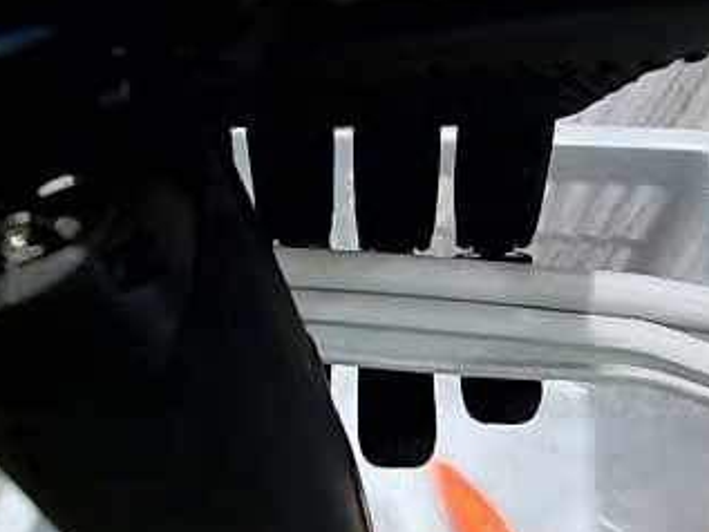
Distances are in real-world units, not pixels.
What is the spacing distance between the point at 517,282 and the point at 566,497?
1.018 ft

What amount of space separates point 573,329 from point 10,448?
0.073 meters

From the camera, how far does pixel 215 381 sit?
0.061m

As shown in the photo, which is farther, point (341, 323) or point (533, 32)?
point (341, 323)

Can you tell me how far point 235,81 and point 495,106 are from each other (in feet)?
0.095

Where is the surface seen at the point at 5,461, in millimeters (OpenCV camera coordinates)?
(-33, 18, 61)

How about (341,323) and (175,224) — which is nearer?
(175,224)

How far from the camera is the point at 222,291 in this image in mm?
60

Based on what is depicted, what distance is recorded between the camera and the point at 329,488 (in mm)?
76

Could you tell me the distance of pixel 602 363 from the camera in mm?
95

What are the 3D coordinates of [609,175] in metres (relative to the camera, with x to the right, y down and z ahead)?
(0.116, -0.040, 0.314)

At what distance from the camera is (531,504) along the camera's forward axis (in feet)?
1.199

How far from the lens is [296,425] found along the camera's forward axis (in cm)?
6.9

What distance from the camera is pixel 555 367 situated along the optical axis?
0.097 meters

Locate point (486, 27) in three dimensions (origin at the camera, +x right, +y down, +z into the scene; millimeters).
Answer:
(10, -18, 54)

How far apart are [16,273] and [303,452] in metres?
0.034

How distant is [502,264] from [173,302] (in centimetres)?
5.7

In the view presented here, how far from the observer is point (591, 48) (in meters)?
0.058

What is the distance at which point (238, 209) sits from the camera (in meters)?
0.064

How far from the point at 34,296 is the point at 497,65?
42mm
